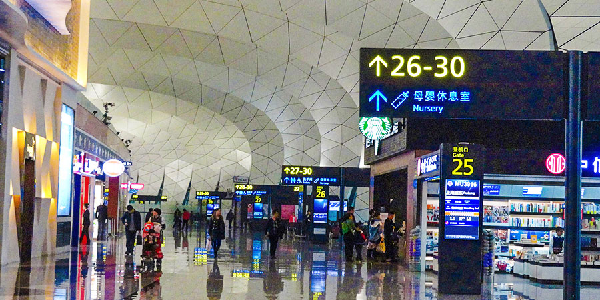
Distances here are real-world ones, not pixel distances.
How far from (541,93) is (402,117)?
81.2 inches

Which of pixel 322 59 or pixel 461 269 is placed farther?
pixel 322 59

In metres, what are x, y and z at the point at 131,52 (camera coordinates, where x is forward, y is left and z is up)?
(48.03, 11.72, 6.80)

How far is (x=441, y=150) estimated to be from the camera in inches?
562

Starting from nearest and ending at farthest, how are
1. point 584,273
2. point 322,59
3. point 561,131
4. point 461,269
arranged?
1. point 461,269
2. point 584,273
3. point 561,131
4. point 322,59

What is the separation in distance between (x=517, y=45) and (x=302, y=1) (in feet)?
32.9

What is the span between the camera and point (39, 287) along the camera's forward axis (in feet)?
40.6

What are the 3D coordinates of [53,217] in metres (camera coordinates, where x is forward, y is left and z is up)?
(20.78, 7.44, -2.04)

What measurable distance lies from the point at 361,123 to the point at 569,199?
641 inches

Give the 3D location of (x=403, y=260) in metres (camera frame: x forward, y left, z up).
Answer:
(22.38, -3.34, -3.58)

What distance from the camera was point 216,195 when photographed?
236 feet

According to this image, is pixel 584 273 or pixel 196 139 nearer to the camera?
pixel 584 273

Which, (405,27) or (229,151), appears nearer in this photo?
(405,27)

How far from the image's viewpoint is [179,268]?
1772cm

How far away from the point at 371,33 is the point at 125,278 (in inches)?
892

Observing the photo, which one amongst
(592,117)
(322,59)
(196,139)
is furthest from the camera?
(196,139)

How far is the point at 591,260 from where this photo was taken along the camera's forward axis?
55.2ft

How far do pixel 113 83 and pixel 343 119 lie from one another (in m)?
18.2

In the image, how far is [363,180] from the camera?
36.0 metres

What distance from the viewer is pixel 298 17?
34625mm

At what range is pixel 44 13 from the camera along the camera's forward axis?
1780cm

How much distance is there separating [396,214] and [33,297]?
17.6 meters

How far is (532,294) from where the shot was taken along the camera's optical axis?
1403 centimetres
